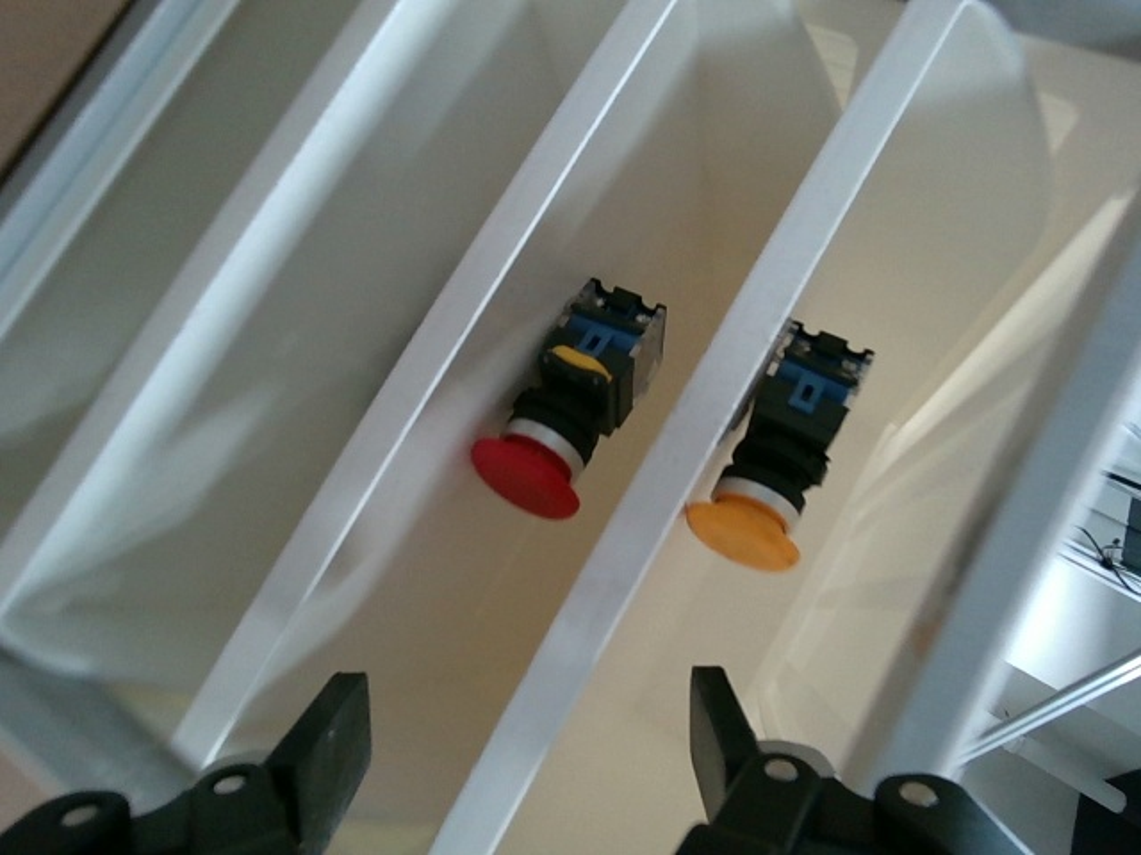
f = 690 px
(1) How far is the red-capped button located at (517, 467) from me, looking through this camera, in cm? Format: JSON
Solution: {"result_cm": 20.6}
